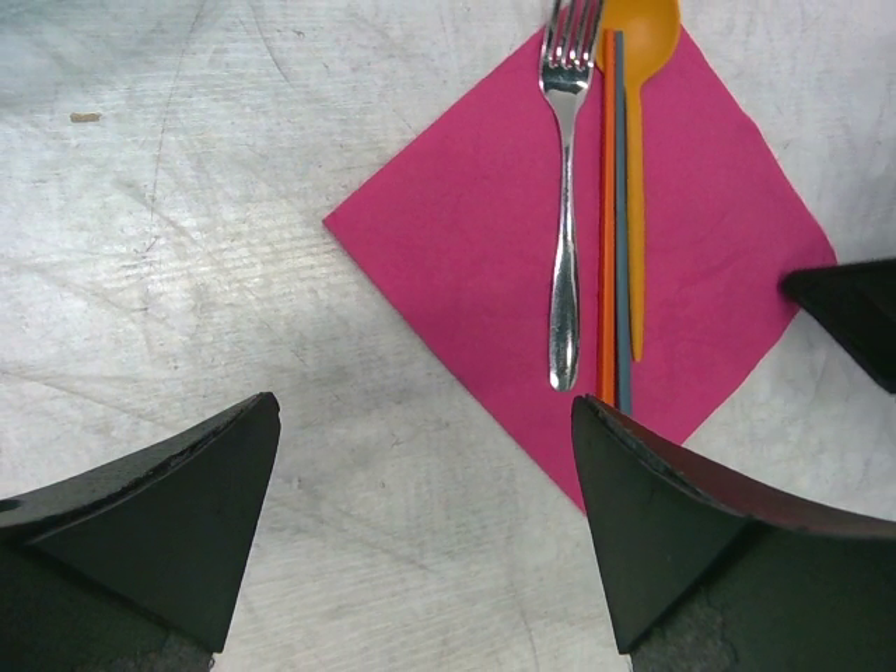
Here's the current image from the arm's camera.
What lateral offset separates the spoon located at x=648, y=24 from the gripper's fingertips? Tell me briefly. Roughly 9.8 centimetres right for the spoon located at x=648, y=24.
Please report the distance between the lens and the pale silver fork located at x=570, y=34. Tell me briefly. About 25.2 centimetres.
The napkin located at x=450, y=230, left or right of the fingertips, and how much? Answer in a sentence. That's 0.5 centimetres right.
